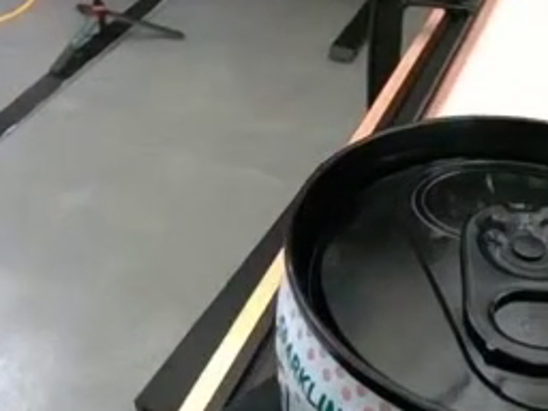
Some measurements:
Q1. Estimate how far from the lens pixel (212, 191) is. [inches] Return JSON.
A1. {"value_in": 67.8}

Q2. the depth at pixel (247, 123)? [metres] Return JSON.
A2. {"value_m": 1.930}

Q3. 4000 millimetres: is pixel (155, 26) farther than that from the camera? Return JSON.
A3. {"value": false}

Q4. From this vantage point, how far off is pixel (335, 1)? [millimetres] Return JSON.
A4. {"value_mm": 2460}

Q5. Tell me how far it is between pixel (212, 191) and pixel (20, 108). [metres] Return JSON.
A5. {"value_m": 0.647}

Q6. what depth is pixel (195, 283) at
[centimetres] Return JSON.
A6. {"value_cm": 149.5}

